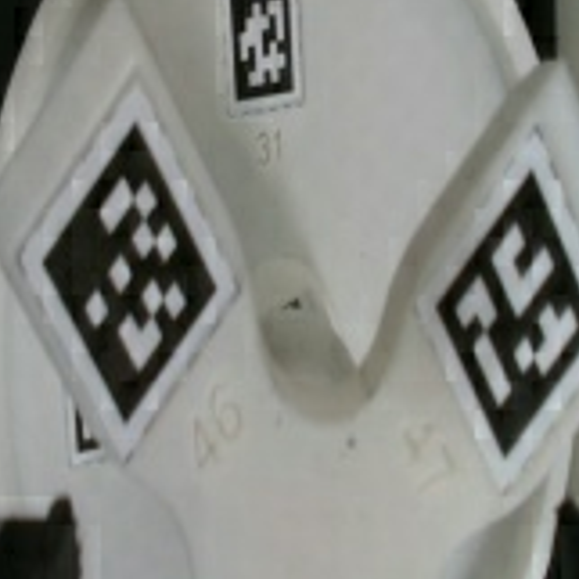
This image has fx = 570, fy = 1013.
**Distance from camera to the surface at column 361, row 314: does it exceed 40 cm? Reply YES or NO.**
NO

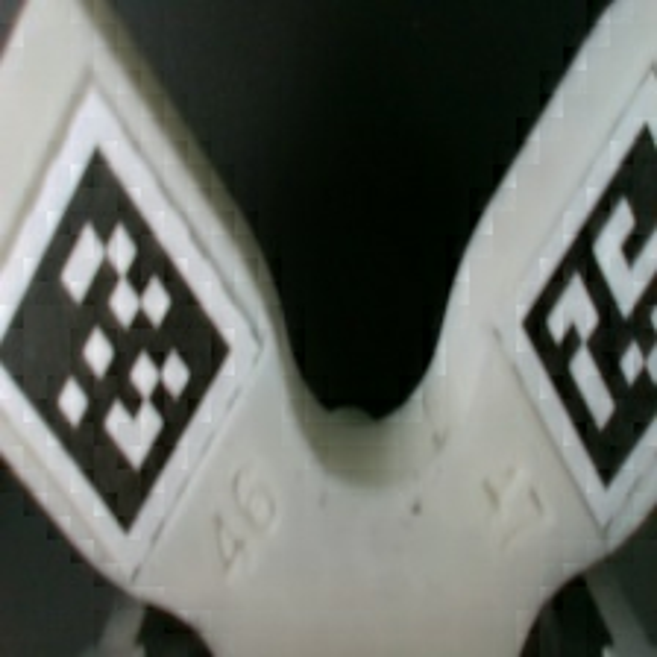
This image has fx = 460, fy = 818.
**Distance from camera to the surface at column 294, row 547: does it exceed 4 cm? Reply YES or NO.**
YES

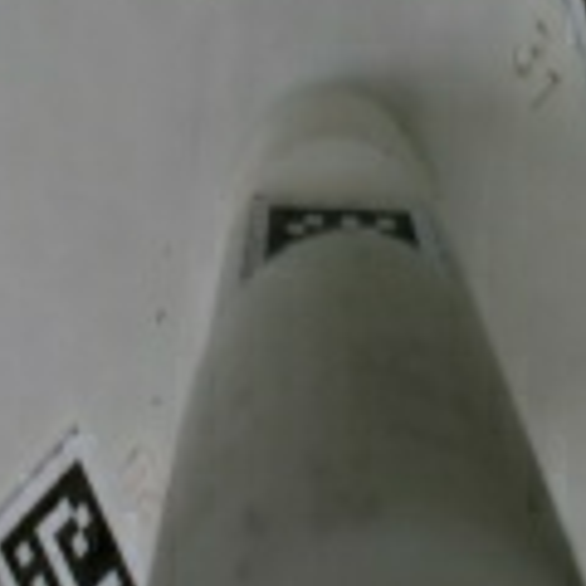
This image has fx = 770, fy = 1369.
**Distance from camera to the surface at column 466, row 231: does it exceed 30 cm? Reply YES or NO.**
NO

